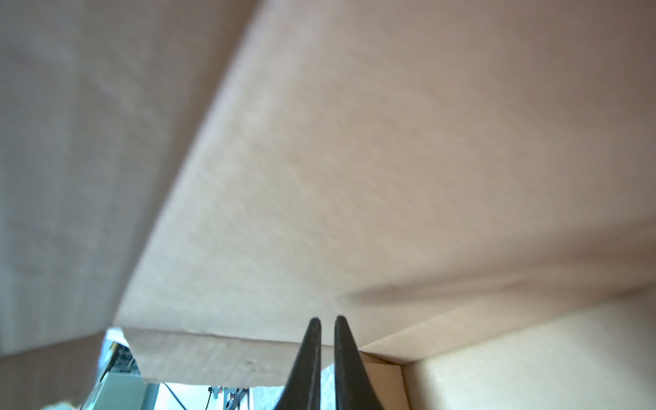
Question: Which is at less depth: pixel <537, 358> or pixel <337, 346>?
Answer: Pixel <337, 346>

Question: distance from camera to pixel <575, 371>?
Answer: 12.7 centimetres

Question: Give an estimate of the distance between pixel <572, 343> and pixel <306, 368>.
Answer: 16.5 centimetres

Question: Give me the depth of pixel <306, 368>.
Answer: 6.6 centimetres

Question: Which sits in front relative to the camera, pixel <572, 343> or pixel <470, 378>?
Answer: Pixel <572, 343>

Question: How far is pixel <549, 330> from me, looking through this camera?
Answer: 14.1 centimetres

